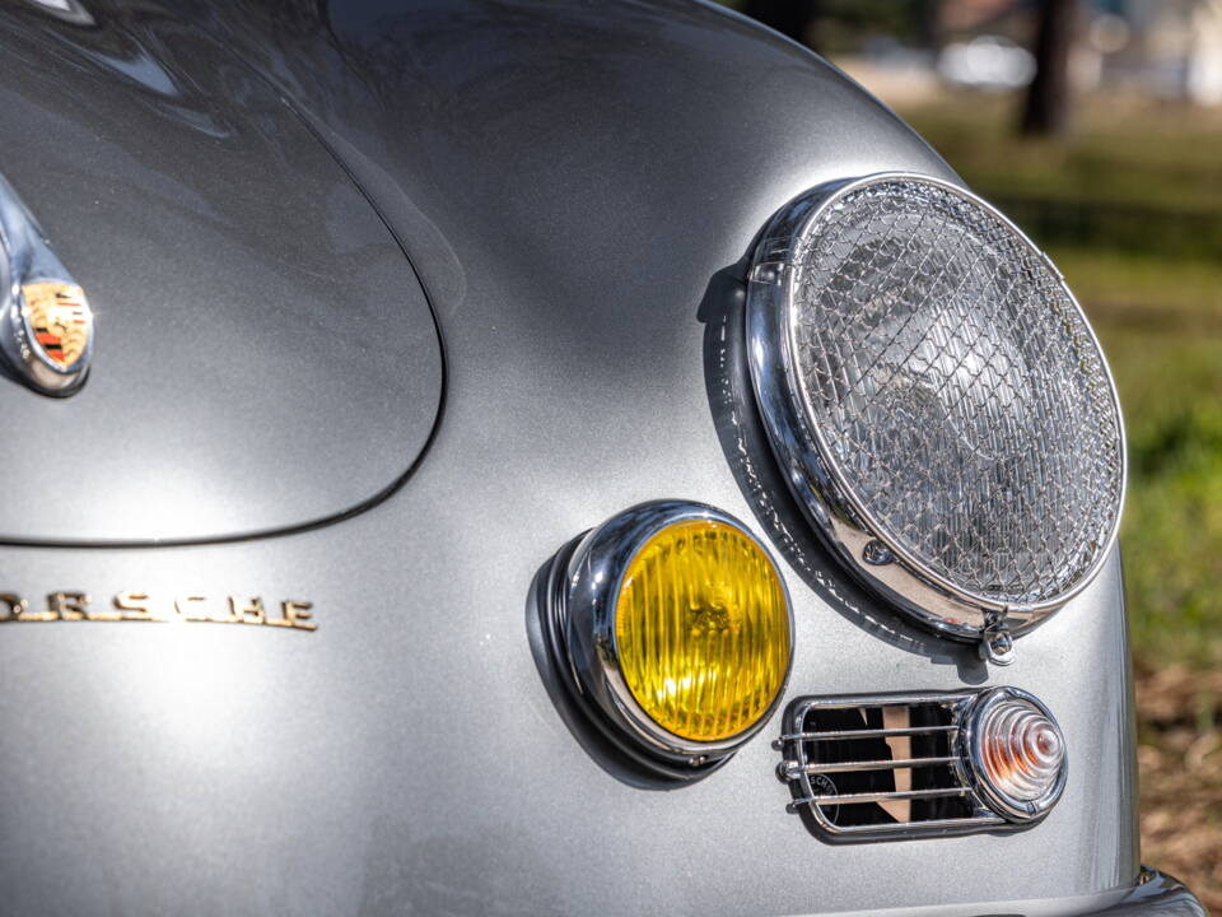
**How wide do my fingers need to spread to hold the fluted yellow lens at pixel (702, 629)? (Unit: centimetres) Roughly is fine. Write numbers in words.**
eight centimetres

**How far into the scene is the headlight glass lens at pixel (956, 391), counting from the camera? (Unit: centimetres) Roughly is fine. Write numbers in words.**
one hundred centimetres

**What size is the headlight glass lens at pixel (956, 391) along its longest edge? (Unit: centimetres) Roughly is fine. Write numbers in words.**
nineteen centimetres

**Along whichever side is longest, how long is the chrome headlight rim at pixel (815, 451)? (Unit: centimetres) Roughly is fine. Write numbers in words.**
twenty centimetres

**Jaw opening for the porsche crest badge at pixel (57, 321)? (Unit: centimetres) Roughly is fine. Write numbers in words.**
three centimetres

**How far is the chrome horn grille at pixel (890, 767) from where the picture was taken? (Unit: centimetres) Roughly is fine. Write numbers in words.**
ninety-seven centimetres

